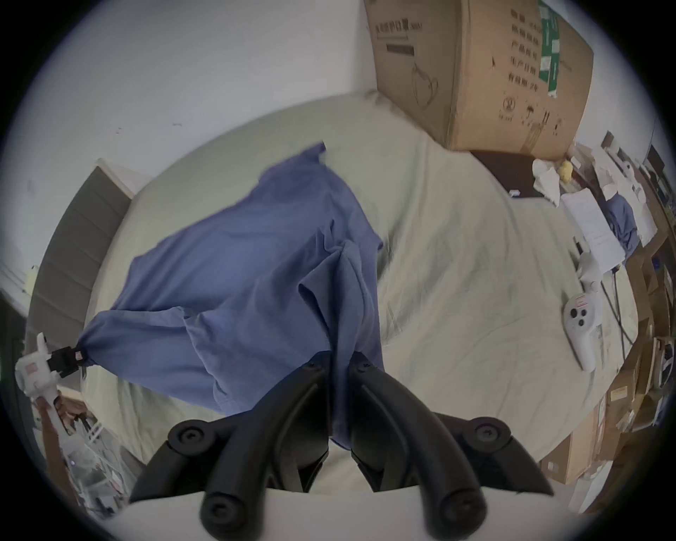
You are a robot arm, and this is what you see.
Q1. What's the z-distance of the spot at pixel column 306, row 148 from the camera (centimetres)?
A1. That's 42.0 centimetres.

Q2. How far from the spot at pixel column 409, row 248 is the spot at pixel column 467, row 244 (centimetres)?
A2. My estimate is 9.1 centimetres.

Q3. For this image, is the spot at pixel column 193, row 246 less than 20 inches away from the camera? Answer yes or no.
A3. Yes.

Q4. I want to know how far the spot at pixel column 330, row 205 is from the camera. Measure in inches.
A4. 11.5 inches or so.

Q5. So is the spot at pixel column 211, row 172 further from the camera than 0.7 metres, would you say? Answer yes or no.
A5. No.

